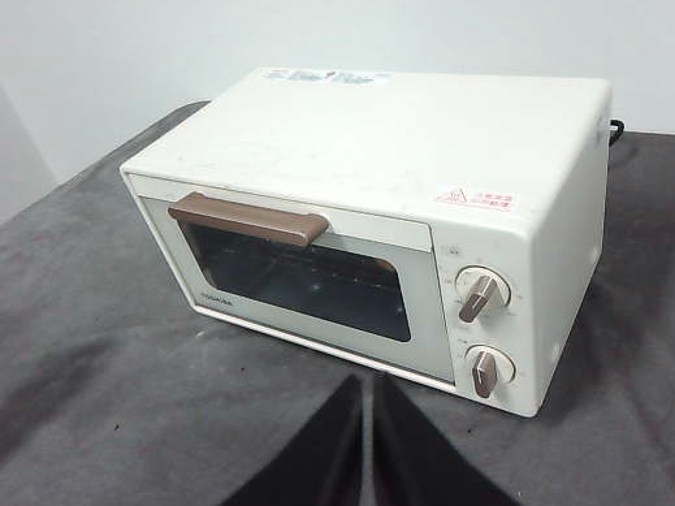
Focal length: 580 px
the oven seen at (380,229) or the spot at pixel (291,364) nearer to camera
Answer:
the oven seen at (380,229)
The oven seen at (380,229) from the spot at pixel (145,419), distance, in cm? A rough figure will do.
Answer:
31 cm
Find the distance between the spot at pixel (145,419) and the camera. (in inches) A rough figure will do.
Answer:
22 in
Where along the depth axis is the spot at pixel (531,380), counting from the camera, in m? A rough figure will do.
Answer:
0.41 m
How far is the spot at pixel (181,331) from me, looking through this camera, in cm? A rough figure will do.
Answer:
64 cm
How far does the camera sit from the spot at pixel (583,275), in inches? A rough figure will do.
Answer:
19 in
